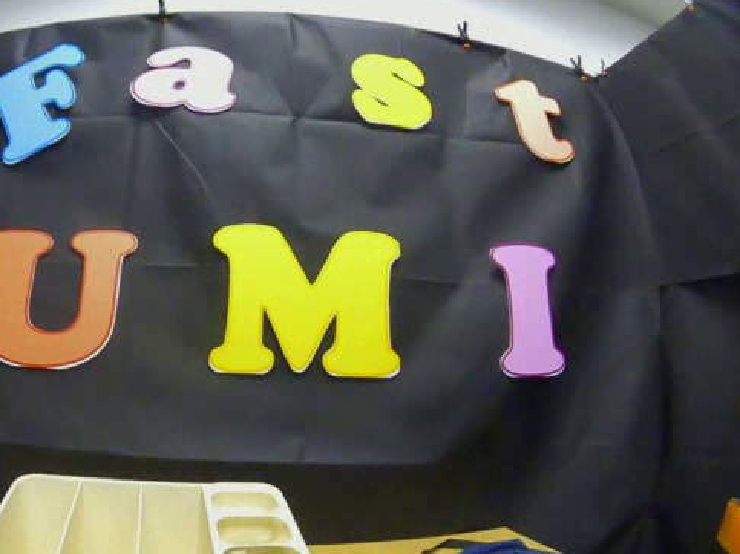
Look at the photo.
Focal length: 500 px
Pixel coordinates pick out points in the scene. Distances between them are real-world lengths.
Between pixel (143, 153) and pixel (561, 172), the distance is 93.8 centimeters.
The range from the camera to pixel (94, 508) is 44.7 centimeters.
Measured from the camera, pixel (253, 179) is 90.2 centimeters away.
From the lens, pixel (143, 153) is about 86.2 centimeters away.
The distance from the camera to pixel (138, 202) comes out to 82.7 centimeters.
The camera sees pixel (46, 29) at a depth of 89.1 centimeters.
